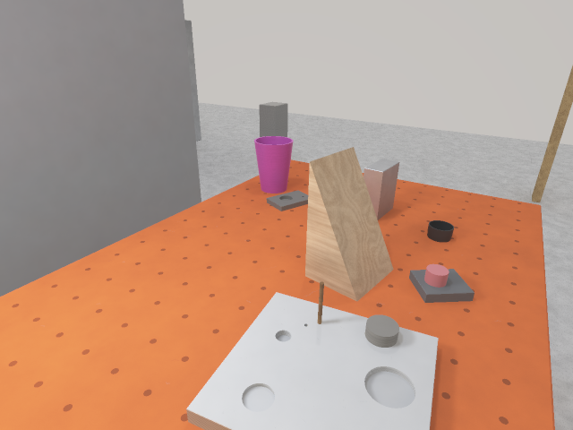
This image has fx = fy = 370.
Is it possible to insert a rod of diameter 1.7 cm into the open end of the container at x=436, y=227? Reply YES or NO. YES.
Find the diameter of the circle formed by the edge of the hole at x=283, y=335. ~1.6 cm.
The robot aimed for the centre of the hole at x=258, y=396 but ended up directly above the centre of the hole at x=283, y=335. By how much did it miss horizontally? ~7.5 cm.
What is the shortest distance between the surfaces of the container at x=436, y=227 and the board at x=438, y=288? ~9.8 cm.
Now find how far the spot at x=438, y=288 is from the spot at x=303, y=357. ~20.9 cm.
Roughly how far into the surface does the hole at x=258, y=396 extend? ~0.4 cm.
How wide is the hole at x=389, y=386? ~4.3 cm.
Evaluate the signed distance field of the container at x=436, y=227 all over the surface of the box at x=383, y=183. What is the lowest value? ~8.6 cm.
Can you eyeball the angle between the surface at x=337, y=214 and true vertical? ~27°.
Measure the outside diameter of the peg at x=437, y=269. ~2.7 cm.
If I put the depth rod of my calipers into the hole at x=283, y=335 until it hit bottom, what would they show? ~0.7 cm.
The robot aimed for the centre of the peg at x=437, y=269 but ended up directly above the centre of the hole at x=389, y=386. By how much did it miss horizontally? ~19.2 cm.
